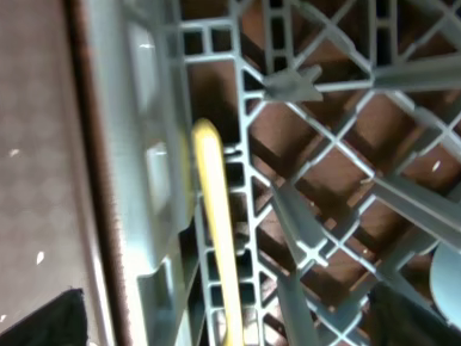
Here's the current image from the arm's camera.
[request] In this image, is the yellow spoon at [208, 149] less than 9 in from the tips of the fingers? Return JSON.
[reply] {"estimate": true}
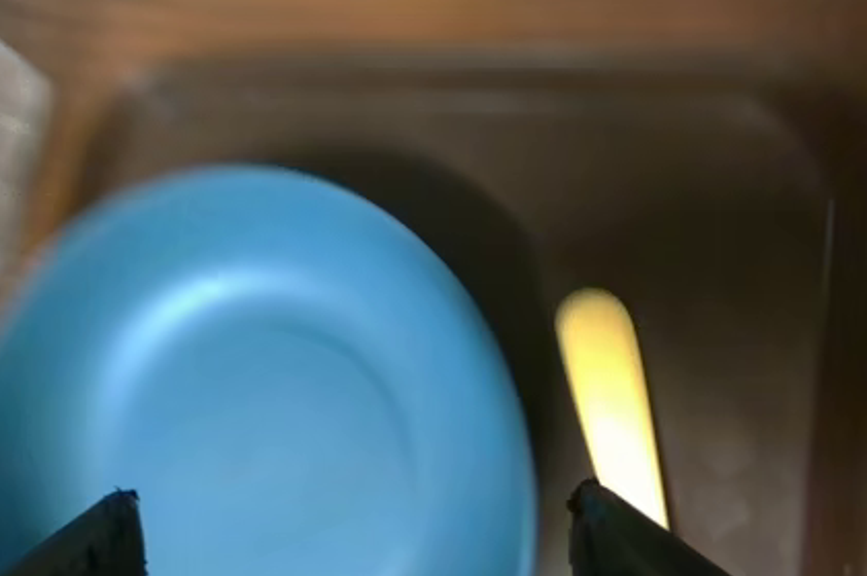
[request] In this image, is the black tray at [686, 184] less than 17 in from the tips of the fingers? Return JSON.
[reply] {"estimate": true}
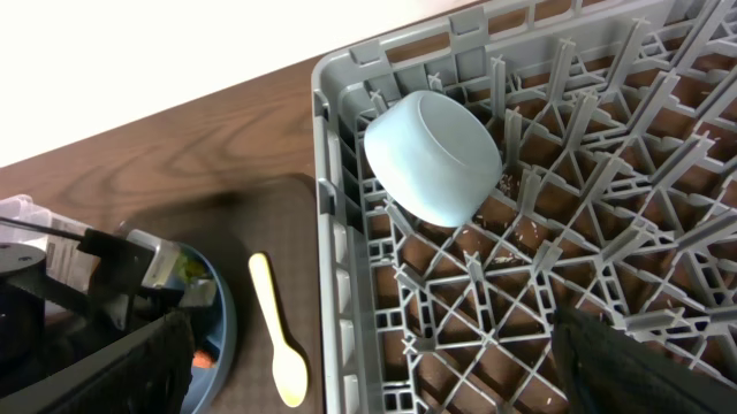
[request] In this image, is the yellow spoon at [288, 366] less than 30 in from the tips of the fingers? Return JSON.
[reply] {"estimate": true}
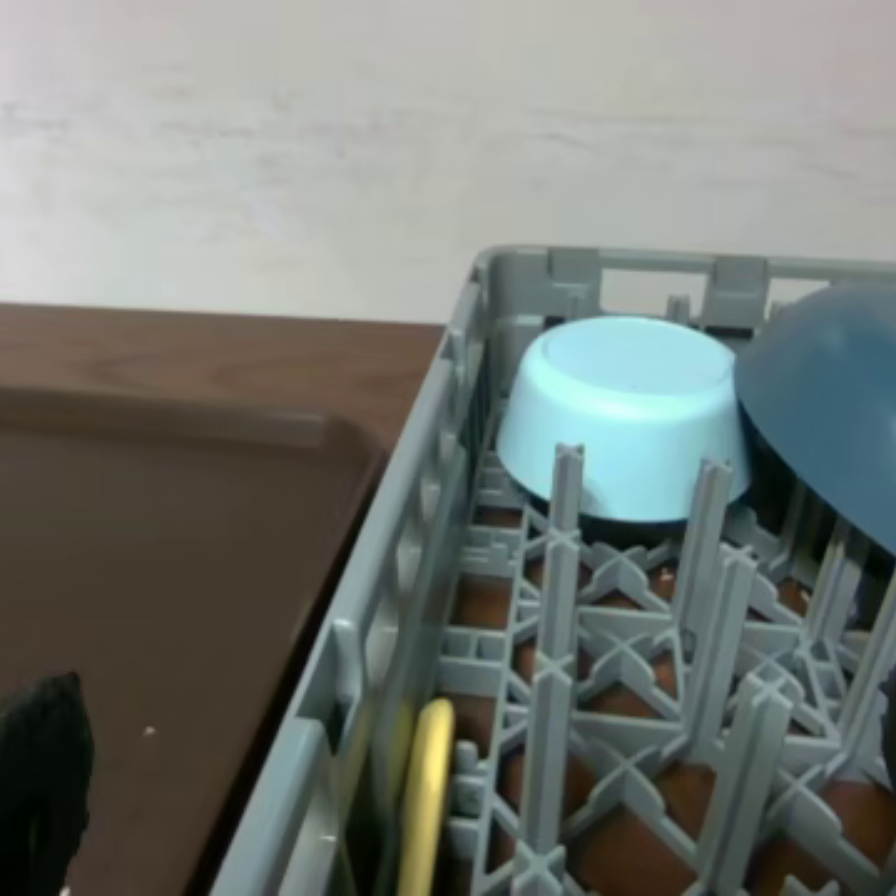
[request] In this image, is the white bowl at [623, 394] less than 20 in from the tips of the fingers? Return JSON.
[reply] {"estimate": true}
